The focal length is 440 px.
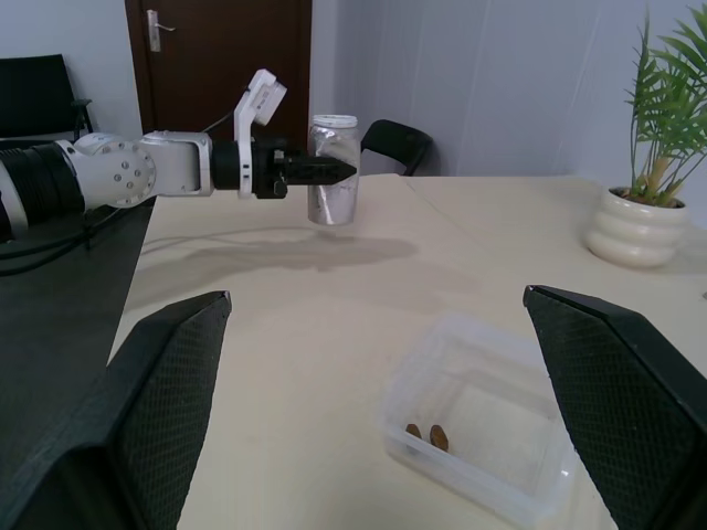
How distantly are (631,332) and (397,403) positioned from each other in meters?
0.252

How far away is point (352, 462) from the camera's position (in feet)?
0.861

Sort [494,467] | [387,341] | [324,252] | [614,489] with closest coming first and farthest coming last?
[614,489] < [494,467] < [387,341] < [324,252]

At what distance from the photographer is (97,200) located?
0.358 m

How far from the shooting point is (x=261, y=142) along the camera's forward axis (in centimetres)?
41.8

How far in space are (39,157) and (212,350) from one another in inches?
13.08

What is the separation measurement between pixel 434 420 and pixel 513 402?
64 mm

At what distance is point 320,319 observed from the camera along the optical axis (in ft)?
1.291

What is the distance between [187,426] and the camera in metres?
0.074

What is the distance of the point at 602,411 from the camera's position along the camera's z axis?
0.242ft

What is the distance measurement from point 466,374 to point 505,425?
5.0 cm

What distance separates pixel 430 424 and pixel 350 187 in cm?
26.1

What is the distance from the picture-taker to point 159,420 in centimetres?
6.5

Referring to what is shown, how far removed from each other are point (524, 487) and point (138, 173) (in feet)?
1.212

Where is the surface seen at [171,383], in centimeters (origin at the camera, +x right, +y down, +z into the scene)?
(-2.8, 1.9, 6.9)

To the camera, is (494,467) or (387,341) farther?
(387,341)

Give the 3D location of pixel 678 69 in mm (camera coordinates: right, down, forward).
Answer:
(378, -218, 498)

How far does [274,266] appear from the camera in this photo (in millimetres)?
474

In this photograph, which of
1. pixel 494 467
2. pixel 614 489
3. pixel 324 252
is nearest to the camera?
pixel 614 489

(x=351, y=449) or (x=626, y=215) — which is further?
(x=626, y=215)

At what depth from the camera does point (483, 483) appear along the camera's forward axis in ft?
0.779

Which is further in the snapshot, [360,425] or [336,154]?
[336,154]

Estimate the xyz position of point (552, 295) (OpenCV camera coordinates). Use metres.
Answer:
(0.044, 0.007, 0.093)
